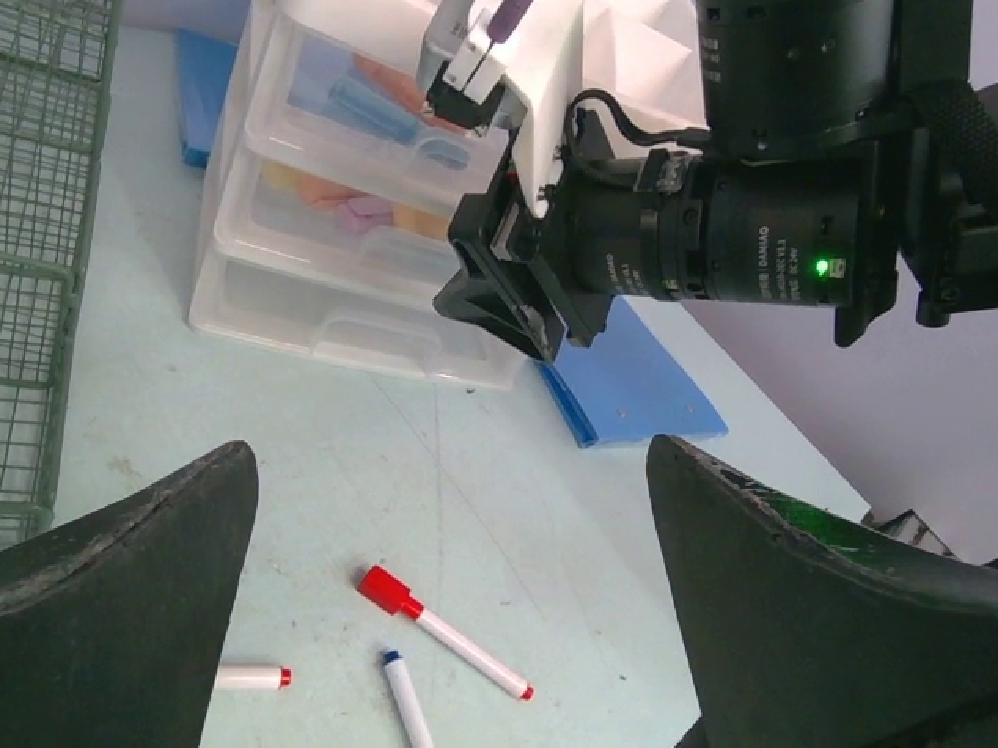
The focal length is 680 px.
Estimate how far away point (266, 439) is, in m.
0.38
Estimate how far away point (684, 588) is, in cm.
12.6
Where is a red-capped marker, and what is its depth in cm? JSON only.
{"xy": [382, 586], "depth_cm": 34.4}
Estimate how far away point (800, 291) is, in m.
0.23
